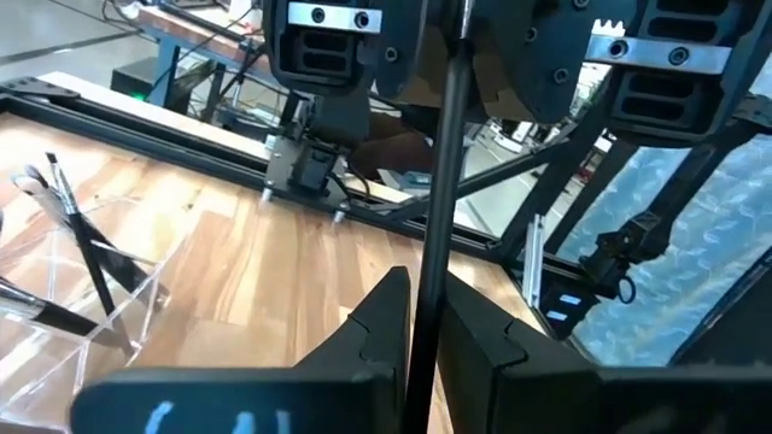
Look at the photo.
> how much do we shift the wrist sideways to center the fingers on the thin dark brush at (440, 181)
In cm, please. Answer in a sentence.
Centering the tool tip on the thin dark brush at (440, 181) calls for a sideways translation of 0.2 centimetres right.
